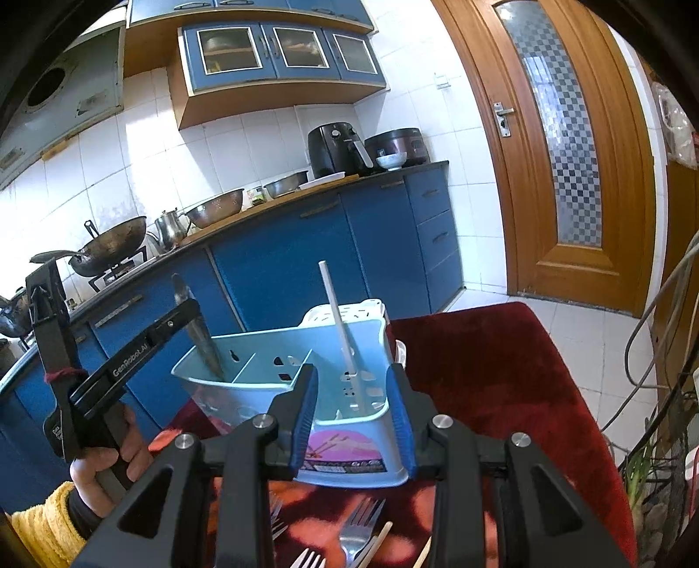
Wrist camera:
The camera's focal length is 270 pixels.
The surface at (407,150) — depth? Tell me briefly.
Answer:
Roughly 115.4 cm.
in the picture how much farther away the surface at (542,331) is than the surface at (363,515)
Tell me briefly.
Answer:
Roughly 13.3 cm.
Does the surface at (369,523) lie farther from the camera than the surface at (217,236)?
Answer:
nope
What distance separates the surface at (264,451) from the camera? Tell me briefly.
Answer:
Somewhere near 6.8 cm.
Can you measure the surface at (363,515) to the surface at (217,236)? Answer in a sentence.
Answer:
I'd say 67.0 cm.
